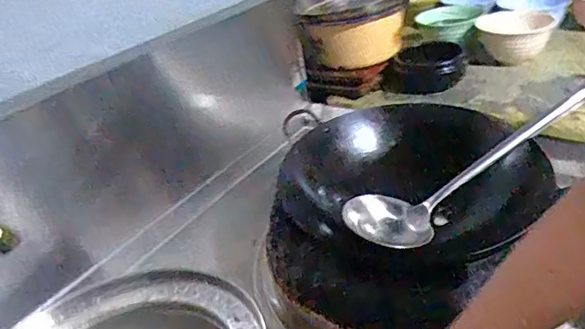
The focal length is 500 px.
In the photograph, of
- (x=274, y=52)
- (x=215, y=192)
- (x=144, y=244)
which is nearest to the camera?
(x=144, y=244)

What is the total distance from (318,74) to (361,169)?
34.6 cm

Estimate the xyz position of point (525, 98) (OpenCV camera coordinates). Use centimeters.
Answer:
(41.9, -11.9, 84.1)

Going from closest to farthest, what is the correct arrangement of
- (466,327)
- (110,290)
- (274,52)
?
(466,327)
(110,290)
(274,52)

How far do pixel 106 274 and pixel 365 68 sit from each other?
60.8cm

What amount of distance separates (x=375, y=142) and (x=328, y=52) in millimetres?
302

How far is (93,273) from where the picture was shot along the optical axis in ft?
2.257

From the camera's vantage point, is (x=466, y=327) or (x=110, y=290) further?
(x=110, y=290)

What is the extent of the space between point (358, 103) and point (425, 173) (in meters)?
0.311

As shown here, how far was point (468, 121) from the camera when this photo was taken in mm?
700

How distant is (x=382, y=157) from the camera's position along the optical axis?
0.696 metres

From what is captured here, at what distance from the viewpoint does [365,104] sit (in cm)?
97.4

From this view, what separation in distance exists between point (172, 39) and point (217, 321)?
0.432 meters

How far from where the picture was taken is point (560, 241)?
0.322m

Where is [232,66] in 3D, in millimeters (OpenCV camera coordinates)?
(-107, -182, 941)

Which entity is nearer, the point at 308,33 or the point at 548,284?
the point at 548,284

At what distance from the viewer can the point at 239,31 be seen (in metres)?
0.885

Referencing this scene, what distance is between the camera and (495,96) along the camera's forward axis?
0.875 metres

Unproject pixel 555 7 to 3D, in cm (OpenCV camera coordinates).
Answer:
(57.3, -34.2, 100.9)

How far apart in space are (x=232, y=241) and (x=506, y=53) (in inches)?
25.85

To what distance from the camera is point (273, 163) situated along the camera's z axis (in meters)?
0.916

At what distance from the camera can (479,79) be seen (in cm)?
93.7

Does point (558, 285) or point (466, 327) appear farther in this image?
point (466, 327)
